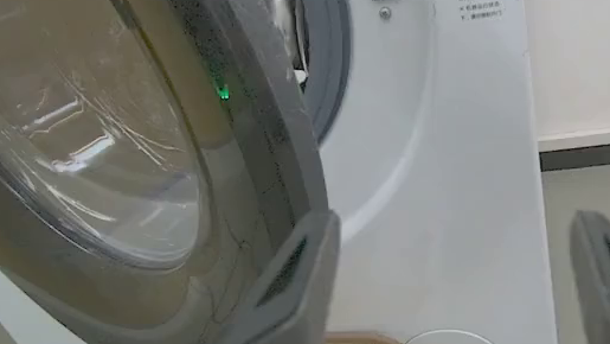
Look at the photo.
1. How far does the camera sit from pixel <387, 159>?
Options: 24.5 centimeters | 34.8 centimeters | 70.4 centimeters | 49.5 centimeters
49.5 centimeters
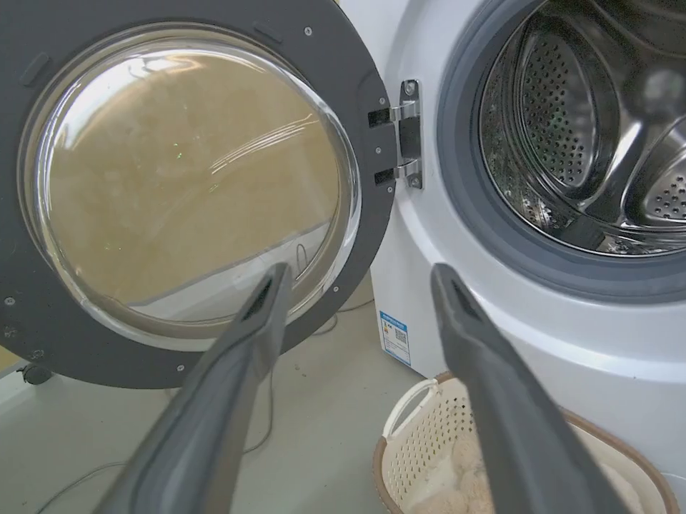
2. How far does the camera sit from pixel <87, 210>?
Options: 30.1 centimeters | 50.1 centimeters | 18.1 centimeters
30.1 centimeters
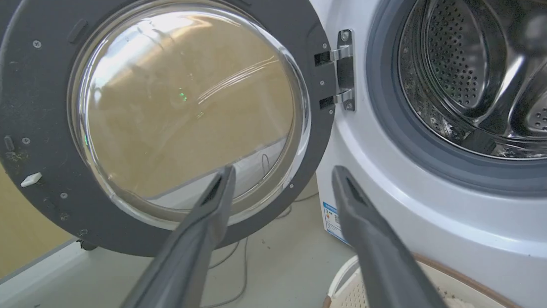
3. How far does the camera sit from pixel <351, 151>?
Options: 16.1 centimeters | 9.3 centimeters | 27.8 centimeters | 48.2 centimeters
48.2 centimeters
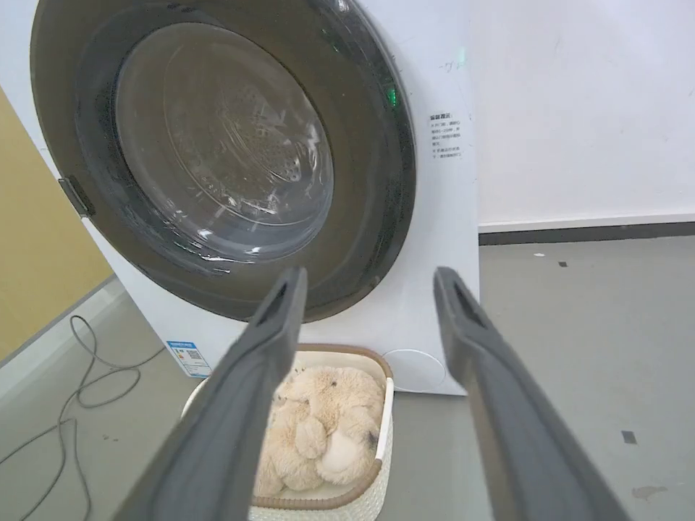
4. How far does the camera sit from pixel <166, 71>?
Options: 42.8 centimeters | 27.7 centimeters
42.8 centimeters
